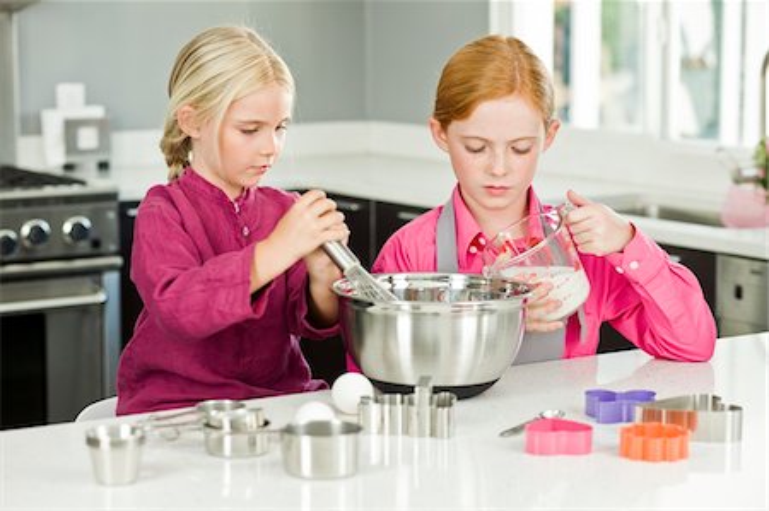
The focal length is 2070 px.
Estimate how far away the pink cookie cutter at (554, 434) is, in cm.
227.3
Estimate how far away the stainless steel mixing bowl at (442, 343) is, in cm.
243.3
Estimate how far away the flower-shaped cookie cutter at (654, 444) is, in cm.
225.6
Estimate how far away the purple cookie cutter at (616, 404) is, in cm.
243.1
